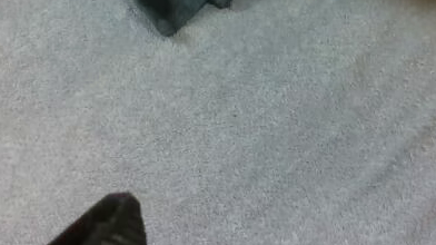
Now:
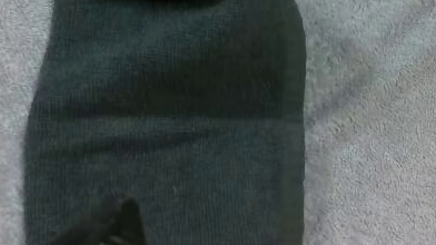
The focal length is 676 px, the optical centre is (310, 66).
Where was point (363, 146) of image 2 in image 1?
out of view
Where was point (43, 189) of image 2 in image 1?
out of view
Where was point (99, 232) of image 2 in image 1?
on the gripper
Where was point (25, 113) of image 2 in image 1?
out of view
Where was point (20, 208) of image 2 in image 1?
out of view
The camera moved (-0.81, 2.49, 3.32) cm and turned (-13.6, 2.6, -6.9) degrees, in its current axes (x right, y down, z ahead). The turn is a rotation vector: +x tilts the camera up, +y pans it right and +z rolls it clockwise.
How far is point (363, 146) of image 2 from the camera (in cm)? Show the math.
In image 1: out of view, so can't triangulate
Depth by eye ≈ 37.5 cm
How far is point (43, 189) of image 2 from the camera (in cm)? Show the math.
In image 1: out of view, so can't triangulate
Depth by eye ≈ 33.6 cm
